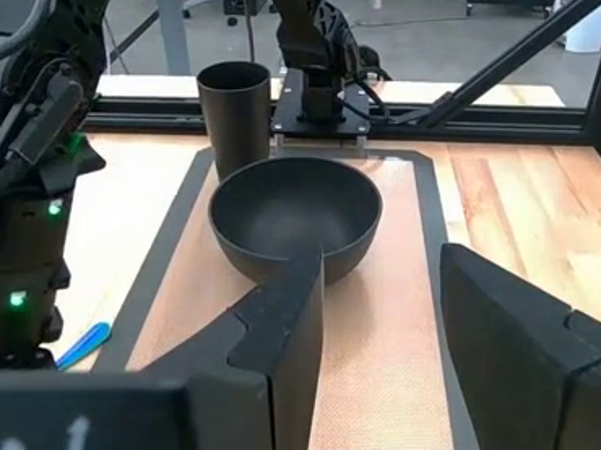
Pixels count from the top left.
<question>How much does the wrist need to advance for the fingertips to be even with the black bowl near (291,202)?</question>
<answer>Roughly 38.7 cm.</answer>
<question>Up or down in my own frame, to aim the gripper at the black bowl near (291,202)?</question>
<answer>Down.</answer>
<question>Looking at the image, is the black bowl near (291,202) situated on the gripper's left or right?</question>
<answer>Left.</answer>
